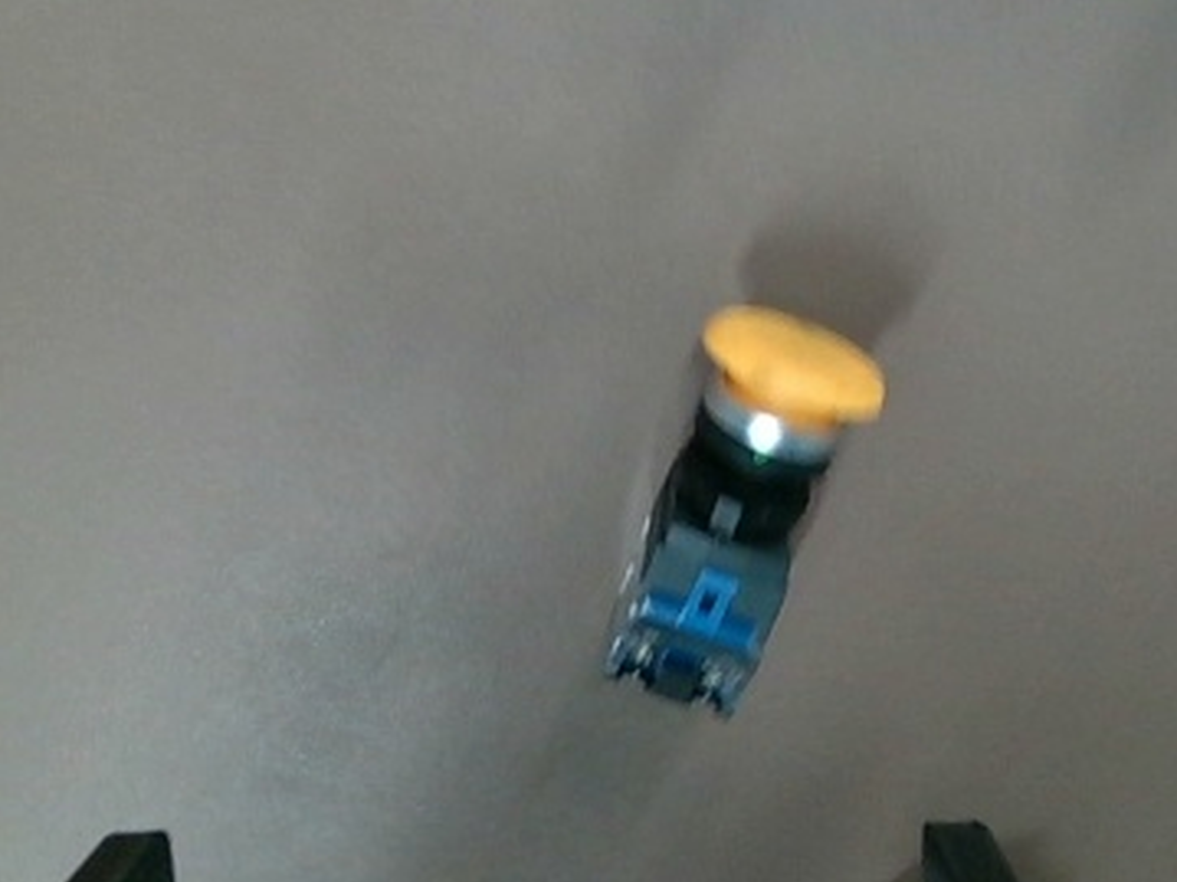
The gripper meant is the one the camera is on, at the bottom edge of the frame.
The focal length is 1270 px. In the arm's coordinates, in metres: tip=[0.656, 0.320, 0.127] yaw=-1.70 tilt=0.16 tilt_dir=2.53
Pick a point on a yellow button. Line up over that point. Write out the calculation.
Yellow button: at (742, 516)
Where the gripper would land: (624, 500)
Gap right in the image ≈ 0.027 m
Gap up in the image ≈ 0.009 m
Image right, in the arm's axes = (cos(yaw), sin(yaw)) = (cos(-1.70), sin(-1.70)) = (-0.129, -0.992)
Image up, in the arm's axes = (-sin(yaw), cos(yaw)) = (0.992, -0.129)
Move = gap right · image right + gap up · image up = 0.027 · (-0.129, -0.992) + 0.009 · (0.992, -0.129) = (0.005, -0.028) m
Goal = tip + move = (0.656, 0.320) + (0.005, -0.028) = (0.661, 0.292) m
Distance to move = √(0.005² + (-0.028)²) = 0.028 m
Lined up before the move (within 0.02 m)? 0.028 ≥ 0.02, so no
